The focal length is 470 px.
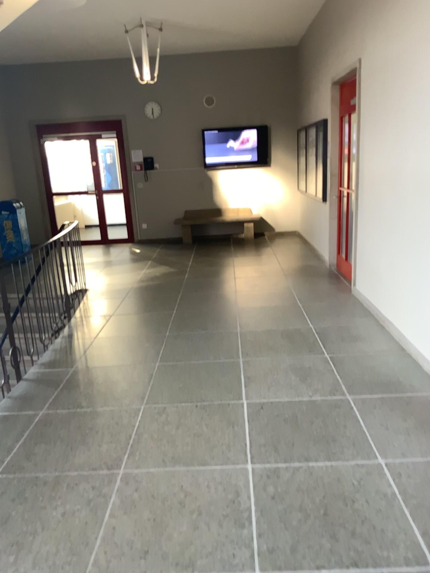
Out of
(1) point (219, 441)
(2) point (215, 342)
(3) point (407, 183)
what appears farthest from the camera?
(2) point (215, 342)

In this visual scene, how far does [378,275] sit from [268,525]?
2.91 m

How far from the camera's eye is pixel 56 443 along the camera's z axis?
2.84m

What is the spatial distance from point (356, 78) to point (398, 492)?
159 inches

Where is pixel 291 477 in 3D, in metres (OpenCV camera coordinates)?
(0.38, 0.98, 2.42)

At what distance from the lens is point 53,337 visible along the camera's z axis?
14.4 ft

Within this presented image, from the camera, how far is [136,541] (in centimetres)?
207

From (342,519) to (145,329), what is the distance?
9.41ft

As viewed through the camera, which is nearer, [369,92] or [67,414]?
[67,414]

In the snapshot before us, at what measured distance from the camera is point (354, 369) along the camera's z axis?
3543 millimetres

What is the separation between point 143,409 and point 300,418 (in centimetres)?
103

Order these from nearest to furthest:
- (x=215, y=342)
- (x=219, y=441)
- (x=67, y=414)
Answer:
(x=219, y=441)
(x=67, y=414)
(x=215, y=342)

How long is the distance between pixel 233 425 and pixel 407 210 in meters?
2.17

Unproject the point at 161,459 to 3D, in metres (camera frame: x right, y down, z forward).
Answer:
(-0.30, 0.97, 2.63)

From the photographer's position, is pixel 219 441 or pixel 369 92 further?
pixel 369 92

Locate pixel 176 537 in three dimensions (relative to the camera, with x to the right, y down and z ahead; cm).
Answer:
(-17, 111, 208)

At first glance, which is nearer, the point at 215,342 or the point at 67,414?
the point at 67,414

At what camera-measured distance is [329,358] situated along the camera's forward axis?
12.4 ft

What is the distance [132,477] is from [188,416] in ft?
2.07

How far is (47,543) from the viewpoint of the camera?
209 cm

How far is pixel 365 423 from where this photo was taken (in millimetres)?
2846

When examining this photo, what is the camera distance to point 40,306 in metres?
4.83

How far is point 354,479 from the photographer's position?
237 centimetres
